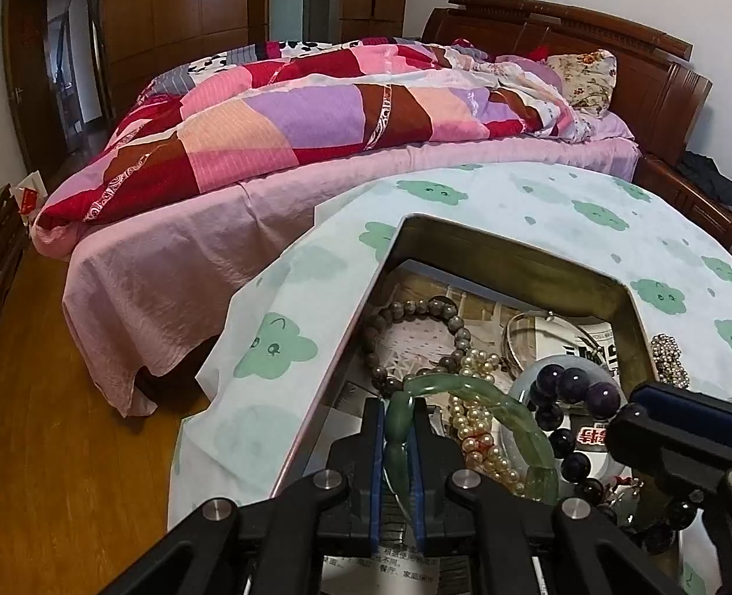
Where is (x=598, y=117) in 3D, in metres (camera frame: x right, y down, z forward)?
(0.943, -0.768, 1.119)

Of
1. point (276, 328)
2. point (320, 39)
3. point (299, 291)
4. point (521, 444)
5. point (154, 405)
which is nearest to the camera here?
point (521, 444)

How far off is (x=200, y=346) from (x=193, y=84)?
1020 mm

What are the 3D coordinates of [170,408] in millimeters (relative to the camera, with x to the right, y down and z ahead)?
(-512, 279, 800)

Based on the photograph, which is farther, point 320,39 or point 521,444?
point 320,39

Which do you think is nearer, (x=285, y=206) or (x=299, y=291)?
(x=299, y=291)

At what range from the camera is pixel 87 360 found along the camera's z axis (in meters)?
0.595

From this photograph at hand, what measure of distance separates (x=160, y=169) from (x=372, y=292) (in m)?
0.627

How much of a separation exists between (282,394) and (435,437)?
0.095 meters

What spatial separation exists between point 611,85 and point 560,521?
69.93 inches

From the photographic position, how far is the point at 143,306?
617 mm

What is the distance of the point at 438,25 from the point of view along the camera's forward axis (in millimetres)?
2044

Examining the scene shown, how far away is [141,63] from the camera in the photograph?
1949 millimetres

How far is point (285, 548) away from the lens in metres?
0.054

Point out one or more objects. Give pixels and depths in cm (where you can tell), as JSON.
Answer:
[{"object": "green bangle", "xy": [481, 390]}, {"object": "table", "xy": [562, 194], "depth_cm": 33.8}]

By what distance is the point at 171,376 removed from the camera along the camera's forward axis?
2.826 ft

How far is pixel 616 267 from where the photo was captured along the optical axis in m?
0.259

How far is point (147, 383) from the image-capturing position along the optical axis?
31.44 inches
